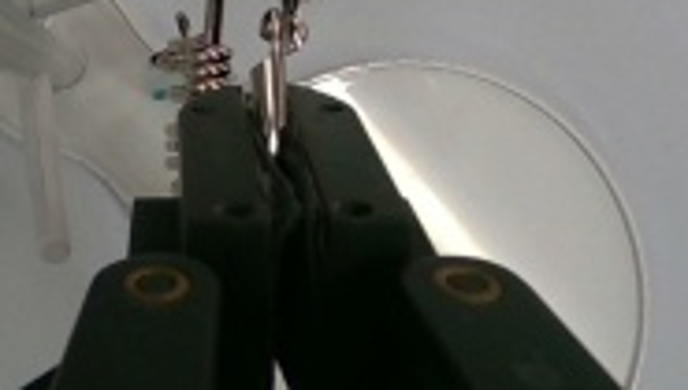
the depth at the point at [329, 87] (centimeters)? Approximately 28.2 centimeters.
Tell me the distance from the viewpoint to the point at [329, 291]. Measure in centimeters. 8.4 centimeters, roughly.
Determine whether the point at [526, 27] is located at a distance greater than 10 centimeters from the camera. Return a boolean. True
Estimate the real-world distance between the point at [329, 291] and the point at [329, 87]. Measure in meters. Approximately 0.204 meters.
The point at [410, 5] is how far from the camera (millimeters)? That's 290 millimeters.
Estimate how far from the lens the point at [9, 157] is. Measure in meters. Close to 0.263 meters.
